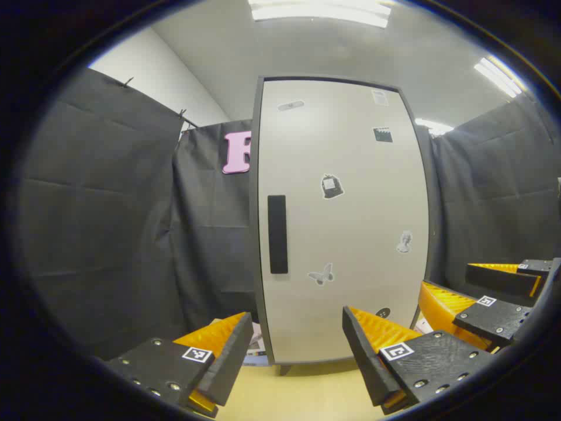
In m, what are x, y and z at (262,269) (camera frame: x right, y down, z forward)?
(-0.035, 0.125, 0.334)

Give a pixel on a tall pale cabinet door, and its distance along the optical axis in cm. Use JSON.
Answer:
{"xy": [343, 222], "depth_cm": 32.6}

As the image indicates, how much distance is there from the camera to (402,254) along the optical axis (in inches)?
12.60

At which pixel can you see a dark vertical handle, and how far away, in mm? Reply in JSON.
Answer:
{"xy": [277, 234], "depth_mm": 316}

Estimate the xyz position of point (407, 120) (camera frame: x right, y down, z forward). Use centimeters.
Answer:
(30.7, -25.5, 33.0)

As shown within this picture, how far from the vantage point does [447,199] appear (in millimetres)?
806

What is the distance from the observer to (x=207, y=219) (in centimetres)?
98.6

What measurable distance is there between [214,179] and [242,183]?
0.176 metres

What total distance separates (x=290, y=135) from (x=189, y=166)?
944 millimetres

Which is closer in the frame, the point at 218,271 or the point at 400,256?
the point at 400,256

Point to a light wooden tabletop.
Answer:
(302, 392)

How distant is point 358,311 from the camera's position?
0.117 metres

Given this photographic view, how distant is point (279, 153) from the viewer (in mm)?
338

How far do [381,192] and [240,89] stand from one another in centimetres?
270.6

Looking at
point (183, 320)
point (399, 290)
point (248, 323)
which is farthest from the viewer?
point (183, 320)

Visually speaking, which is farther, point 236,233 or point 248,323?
point 236,233

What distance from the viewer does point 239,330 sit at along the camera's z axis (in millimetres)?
100

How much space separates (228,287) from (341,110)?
3.366 ft

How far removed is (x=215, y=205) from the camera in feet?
3.322

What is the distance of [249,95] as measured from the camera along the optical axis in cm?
224.8
